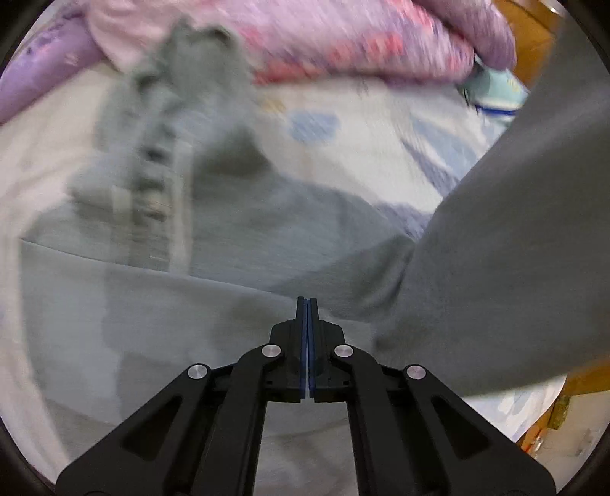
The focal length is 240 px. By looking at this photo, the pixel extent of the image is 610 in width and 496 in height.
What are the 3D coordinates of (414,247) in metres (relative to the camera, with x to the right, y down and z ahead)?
(0.121, 0.001, 0.241)

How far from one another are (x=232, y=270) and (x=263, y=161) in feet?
0.33

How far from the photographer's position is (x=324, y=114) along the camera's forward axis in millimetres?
267

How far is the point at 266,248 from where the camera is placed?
8.25 inches

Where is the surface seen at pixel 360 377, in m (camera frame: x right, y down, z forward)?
(0.017, 0.041, 0.064)

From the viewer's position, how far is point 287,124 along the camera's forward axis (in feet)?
0.83

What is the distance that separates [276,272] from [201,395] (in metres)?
0.15

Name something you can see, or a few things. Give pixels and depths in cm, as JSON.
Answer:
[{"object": "grey zip hoodie", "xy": [236, 229], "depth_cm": 20.4}]

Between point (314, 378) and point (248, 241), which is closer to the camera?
point (314, 378)

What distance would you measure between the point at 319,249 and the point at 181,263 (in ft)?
0.42

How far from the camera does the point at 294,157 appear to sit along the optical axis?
24.3cm

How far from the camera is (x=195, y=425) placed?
4.6 centimetres

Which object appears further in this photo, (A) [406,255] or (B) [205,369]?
(A) [406,255]

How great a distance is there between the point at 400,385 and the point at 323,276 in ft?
0.49

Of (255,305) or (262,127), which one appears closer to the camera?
(255,305)

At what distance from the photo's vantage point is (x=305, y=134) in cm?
25.3

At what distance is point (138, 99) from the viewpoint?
173mm

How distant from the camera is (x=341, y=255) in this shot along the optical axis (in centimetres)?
22.1
